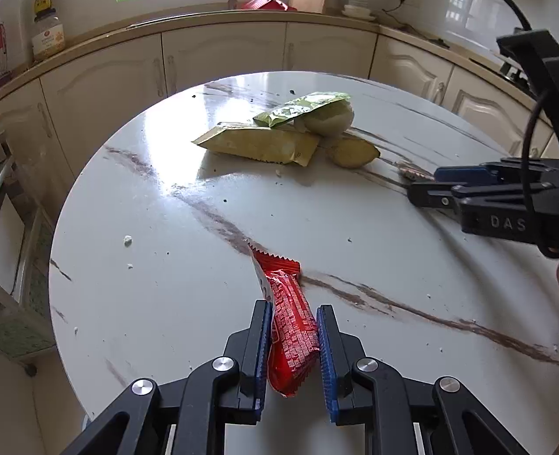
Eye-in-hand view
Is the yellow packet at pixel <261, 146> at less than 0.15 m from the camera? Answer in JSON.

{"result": false}

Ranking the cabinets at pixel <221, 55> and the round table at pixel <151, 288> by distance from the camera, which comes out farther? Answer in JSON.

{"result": "cabinets"}

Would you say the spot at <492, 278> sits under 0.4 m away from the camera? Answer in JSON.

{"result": true}

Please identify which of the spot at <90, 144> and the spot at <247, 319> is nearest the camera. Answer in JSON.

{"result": "spot at <247, 319>"}

